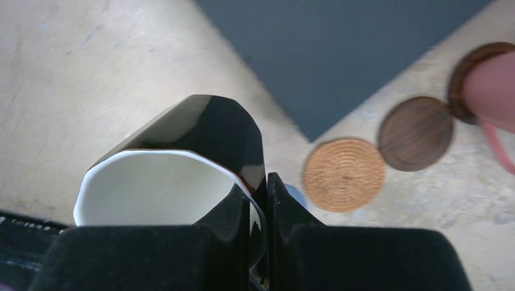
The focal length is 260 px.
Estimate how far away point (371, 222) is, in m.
0.35
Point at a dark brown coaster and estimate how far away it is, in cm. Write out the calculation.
Pixel: (415, 131)
Edges: (381, 151), (451, 116)
Apparent size = sqrt((451 - 381)^2 + (151 - 116)^2) = 78 px
Real size: about 8.7 cm
Distance = focal length * real size / apparent size = 260 * 8.7 / 78 = 29.0 cm
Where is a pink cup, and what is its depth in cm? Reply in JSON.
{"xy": [489, 84], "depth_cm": 24.9}
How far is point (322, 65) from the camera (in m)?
0.24
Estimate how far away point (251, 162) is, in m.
0.13
